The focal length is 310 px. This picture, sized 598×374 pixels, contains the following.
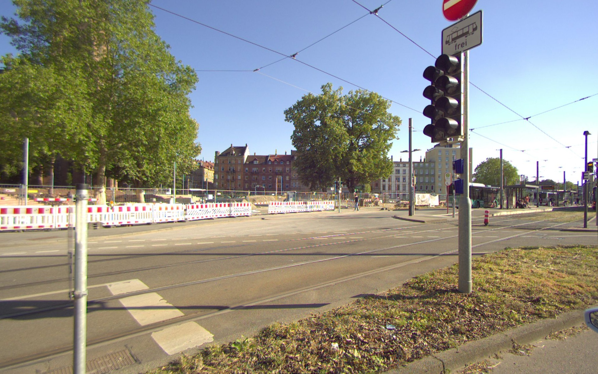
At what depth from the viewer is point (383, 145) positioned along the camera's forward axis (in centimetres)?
5531

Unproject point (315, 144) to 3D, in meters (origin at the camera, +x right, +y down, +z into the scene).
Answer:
(2.40, -6.95, 49.69)

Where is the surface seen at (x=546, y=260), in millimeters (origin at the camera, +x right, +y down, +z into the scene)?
(5056, 1410, 6317)

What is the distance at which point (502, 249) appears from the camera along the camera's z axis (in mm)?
7557

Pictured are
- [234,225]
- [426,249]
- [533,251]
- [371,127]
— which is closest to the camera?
[533,251]

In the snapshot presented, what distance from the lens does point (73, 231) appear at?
12001mm

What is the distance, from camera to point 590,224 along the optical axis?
16253 millimetres

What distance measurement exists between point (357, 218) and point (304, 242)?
416 inches

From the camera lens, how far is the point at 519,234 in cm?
1203

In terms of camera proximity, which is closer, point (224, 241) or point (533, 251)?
point (533, 251)

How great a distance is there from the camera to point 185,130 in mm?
34172

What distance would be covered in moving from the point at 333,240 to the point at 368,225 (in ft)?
16.8

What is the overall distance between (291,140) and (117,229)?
159 ft

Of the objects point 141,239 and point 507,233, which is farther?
point 507,233

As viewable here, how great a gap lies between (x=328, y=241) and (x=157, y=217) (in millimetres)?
12008

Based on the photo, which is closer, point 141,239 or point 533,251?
point 533,251

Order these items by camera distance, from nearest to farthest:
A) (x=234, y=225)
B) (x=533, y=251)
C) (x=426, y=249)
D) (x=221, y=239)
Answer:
(x=533, y=251), (x=426, y=249), (x=221, y=239), (x=234, y=225)

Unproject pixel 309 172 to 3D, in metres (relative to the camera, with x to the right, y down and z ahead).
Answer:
(1.36, -2.78, 53.46)

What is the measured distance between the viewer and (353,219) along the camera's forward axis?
62.0 ft

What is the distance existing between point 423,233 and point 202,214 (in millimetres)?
14364

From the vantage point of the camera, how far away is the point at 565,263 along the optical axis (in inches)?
235

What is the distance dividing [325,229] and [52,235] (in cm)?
984

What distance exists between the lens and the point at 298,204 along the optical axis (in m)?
30.8
